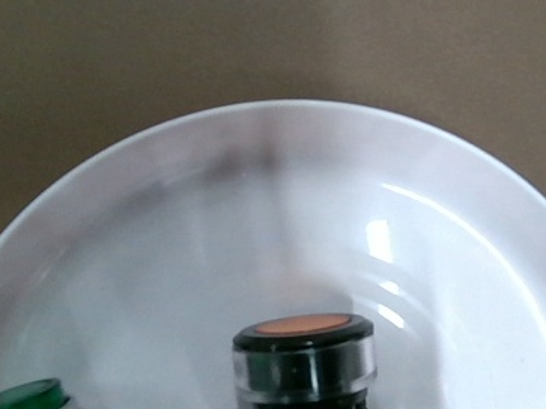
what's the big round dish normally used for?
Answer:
It is normally used for holding or serving food.
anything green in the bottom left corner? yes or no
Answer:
Yes, a green object is partly visible.
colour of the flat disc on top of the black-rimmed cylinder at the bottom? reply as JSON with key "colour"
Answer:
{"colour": "orange"}
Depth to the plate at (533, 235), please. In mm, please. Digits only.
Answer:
146
